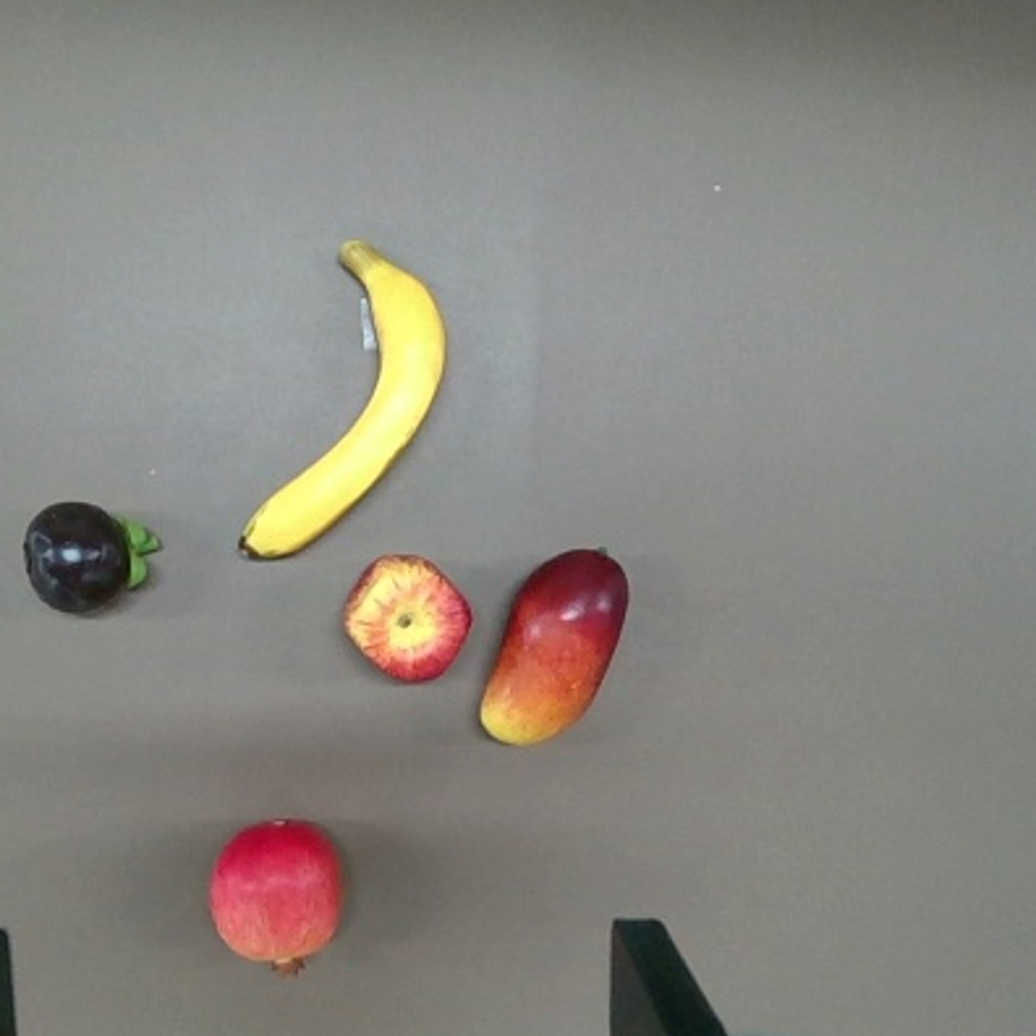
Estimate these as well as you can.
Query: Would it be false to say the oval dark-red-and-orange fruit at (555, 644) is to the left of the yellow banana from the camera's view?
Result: Yes.
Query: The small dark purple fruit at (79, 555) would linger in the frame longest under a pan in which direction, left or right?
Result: Left.
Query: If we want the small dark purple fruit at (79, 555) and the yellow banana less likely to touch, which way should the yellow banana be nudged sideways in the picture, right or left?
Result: Right.
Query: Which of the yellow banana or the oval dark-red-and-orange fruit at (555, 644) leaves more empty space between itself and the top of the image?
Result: The oval dark-red-and-orange fruit.
